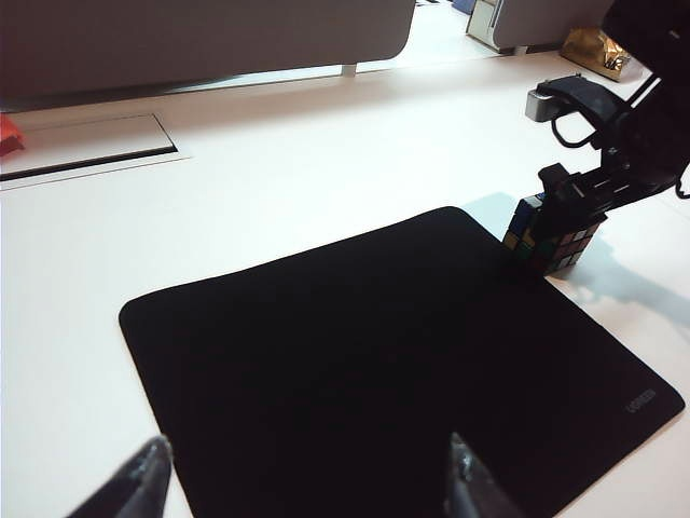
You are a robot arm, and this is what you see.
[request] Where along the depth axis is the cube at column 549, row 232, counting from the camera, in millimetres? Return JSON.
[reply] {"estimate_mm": 461}
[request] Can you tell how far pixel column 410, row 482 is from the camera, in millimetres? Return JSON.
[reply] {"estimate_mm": 316}
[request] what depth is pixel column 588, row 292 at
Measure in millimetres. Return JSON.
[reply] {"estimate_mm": 481}
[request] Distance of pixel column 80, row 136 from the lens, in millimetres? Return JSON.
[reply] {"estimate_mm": 553}
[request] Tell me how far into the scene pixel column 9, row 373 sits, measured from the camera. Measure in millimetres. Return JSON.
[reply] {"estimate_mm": 333}
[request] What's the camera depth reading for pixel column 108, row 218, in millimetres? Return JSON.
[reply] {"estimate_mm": 462}
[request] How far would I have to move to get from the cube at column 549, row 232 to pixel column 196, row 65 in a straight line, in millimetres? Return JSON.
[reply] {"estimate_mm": 480}
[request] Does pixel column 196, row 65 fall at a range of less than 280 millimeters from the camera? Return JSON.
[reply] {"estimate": false}
